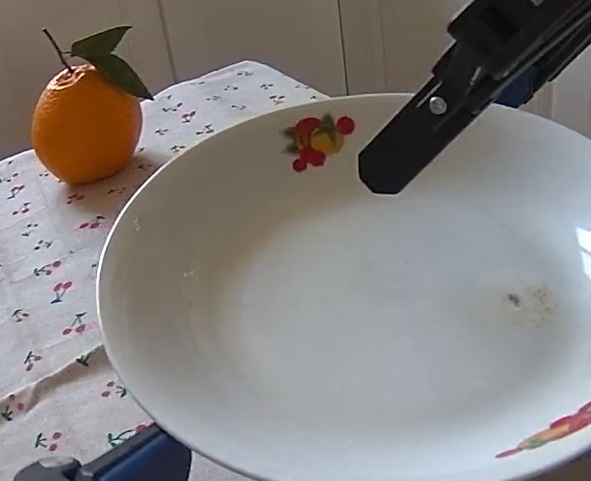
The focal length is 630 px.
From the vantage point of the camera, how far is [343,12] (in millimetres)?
1251

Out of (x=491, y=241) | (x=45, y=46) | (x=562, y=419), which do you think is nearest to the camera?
(x=562, y=419)

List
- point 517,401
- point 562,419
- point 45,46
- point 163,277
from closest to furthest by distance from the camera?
point 562,419, point 517,401, point 163,277, point 45,46

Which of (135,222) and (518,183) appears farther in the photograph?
(518,183)

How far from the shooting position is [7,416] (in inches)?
10.14

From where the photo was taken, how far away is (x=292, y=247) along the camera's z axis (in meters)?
0.210

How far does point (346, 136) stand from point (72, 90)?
0.236m

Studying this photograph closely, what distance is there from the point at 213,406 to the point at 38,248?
0.269 m

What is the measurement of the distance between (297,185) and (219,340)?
7.4cm

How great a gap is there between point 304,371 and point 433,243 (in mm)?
68

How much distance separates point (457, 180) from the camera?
0.729 feet

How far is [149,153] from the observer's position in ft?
1.482

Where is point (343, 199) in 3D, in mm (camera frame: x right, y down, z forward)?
(18, -15, 228)

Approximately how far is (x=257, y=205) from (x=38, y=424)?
0.142m

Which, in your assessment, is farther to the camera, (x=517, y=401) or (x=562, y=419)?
(x=517, y=401)

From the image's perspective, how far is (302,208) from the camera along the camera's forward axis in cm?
22.3

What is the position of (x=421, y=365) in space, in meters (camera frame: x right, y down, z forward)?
(0.035, 0.035, 0.168)

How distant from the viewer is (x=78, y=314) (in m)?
0.311

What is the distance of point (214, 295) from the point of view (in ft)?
0.620

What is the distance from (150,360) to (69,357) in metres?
0.158

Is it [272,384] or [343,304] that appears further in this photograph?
[343,304]

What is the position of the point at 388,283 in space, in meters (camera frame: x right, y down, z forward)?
(0.029, 0.014, 0.193)

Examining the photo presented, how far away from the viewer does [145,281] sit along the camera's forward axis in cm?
17.4
